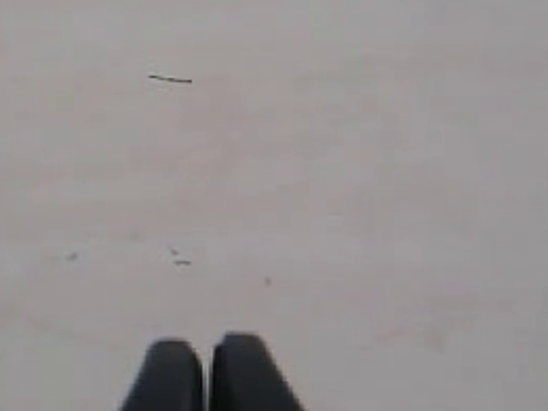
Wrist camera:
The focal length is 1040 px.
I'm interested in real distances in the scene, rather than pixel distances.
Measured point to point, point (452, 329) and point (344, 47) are 17.5 centimeters apart.
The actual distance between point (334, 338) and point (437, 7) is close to 21.2 centimeters.
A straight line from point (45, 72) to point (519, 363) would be 26.4 centimeters long.
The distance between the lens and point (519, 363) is 32.1 centimeters.
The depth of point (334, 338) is 33.4 centimeters.
